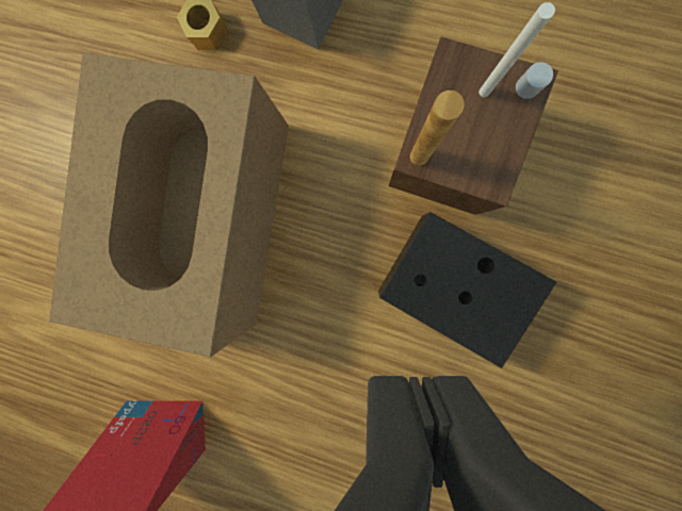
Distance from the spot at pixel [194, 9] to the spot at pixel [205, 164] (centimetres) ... 10.8
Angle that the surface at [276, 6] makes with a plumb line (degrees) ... 0
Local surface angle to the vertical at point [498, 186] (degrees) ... 90
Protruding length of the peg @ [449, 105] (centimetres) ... 5.9
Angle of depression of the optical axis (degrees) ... 84
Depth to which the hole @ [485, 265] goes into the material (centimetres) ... 1.6
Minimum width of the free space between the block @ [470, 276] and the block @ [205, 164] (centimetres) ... 8.1
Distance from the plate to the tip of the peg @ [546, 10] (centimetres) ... 5.4
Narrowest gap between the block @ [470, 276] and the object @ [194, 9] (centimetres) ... 18.3
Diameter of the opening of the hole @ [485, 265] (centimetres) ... 1.0
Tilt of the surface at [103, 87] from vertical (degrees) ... 90
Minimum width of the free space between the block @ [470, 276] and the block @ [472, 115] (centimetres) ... 1.2
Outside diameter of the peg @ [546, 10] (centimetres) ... 0.5
